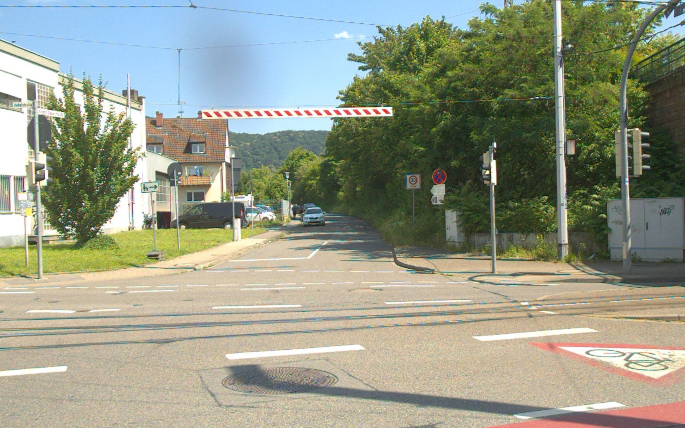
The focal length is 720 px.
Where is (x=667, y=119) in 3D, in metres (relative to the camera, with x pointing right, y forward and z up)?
(11.32, 24.96, 3.15)

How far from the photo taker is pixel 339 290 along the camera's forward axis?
50.5ft

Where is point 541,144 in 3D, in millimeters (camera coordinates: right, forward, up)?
(6762, 24408, 2238)

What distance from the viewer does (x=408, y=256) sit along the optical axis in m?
23.2

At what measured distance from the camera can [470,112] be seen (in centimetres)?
2770

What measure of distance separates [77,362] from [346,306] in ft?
17.5

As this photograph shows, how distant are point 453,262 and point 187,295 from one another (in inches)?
371

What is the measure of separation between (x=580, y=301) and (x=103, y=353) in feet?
24.2

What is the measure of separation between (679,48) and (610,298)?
1556cm

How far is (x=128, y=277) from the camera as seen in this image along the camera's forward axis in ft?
64.8

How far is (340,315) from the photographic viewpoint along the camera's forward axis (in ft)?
34.6

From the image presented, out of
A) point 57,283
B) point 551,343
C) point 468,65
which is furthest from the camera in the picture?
point 468,65

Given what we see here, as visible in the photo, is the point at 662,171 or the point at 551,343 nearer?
the point at 551,343

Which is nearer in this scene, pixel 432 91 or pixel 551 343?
pixel 551 343

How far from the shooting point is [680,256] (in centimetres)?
2025

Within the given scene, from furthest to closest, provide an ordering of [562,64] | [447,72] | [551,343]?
[447,72], [562,64], [551,343]

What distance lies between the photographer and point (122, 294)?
51.4 ft

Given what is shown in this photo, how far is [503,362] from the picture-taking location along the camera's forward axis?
7.16 m

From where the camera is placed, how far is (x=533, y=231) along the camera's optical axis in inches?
913

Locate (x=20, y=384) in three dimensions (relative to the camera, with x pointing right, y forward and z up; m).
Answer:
(-2.84, 6.43, -1.44)

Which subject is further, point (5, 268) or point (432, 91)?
point (432, 91)

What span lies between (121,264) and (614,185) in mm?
14902

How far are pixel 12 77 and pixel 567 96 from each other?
23.1 m
